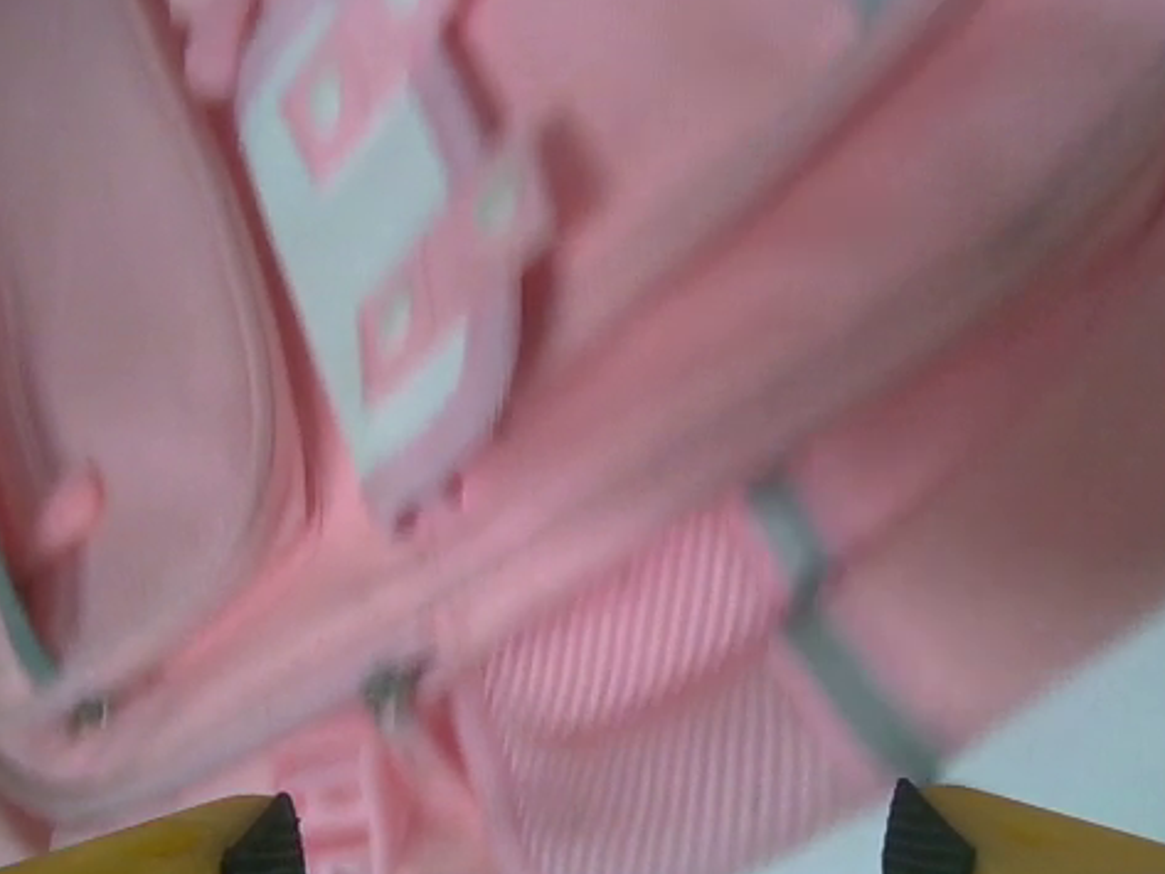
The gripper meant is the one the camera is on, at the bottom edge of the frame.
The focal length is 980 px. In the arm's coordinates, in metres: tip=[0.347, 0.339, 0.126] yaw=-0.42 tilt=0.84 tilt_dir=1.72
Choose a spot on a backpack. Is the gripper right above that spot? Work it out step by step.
Backpack: at (597, 446)
Where the gripper would land: (784, 792)
Gap right in the image ≈ -0.028 m
Gap up in the image ≈ 0.054 m
Image right, in the arm's axes = (cos(yaw), sin(yaw)) = (cos(-0.42), sin(-0.42)) = (0.913, -0.408)
Image up, in the arm's axes = (-sin(yaw), cos(yaw)) = (0.408, 0.913)
Move = gap right × image right + gap up × image up = -0.028 × (0.913, -0.408) + 0.054 × (0.408, 0.913) = (-0.004, 0.061) m
Target = tip + move = (0.347, 0.339) + (-0.004, 0.061) = (0.343, 0.400) m
Distance to move = √((-0.004)² + 0.061²) = 0.061 m
Lined up (within 0.02 m)? 0.061 ≥ 0.02, so no
